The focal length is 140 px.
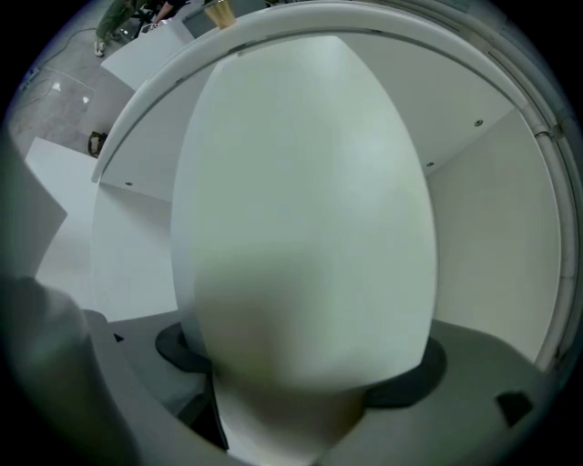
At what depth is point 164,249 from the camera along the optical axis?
256 millimetres

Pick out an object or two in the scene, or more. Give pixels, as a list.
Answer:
- white shelf (137,255)
